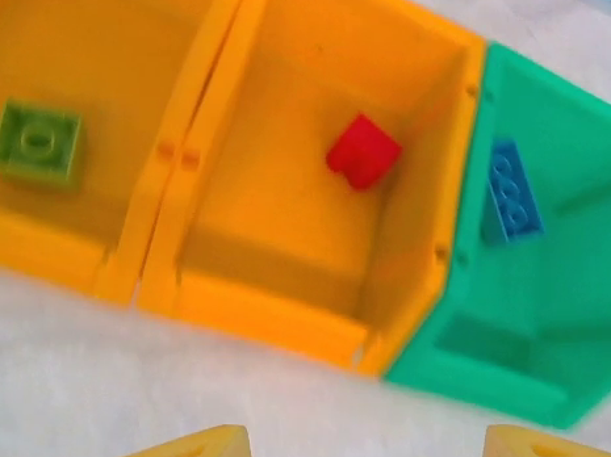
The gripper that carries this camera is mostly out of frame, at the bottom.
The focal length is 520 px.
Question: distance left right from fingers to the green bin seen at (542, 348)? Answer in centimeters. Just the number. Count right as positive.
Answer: 11.0

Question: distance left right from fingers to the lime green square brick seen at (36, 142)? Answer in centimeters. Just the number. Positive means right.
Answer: -14.9

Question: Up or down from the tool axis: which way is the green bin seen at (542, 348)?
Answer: down

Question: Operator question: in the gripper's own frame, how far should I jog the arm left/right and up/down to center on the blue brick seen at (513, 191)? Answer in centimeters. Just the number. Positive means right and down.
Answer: 9.4, 3.2

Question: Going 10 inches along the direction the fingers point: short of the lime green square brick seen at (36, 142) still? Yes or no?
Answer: No

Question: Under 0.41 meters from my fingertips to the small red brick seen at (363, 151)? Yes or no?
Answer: Yes

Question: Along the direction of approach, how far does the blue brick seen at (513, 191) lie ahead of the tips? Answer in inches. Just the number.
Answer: 9.5

